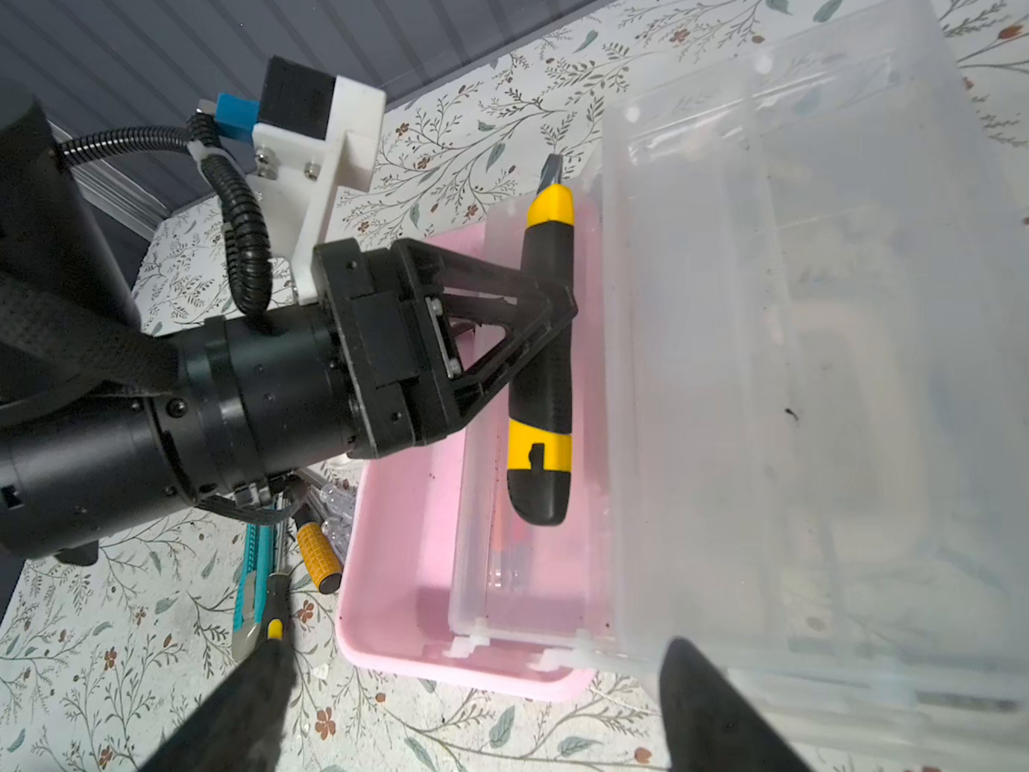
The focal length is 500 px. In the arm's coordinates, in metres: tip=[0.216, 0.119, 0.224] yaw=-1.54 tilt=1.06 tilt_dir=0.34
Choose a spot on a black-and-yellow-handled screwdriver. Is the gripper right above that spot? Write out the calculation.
Black-and-yellow-handled screwdriver: at (537, 450)
Spot straight below the gripper: (667, 674)
Error right in the image ≈ -0.015 m
Error up in the image ≈ 0.073 m
Image right, in the arm's axes = (cos(yaw), sin(yaw)) = (cos(-1.54), sin(-1.54)) = (0.031, -1.000)
Image up, in the arm's axes = (-sin(yaw), cos(yaw)) = (1.000, 0.031)
Move = error right × image right + error up × image up = -0.015 × (0.031, -1.000) + 0.073 × (1.000, 0.031) = (0.073, 0.017) m
Target = tip + move = (0.216, 0.119) + (0.073, 0.017) = (0.289, 0.136) m
Length of the move = √(0.073² + 0.017²) = 0.075 m
Lined up (within 0.02 m)? 0.075 ≥ 0.02, so no
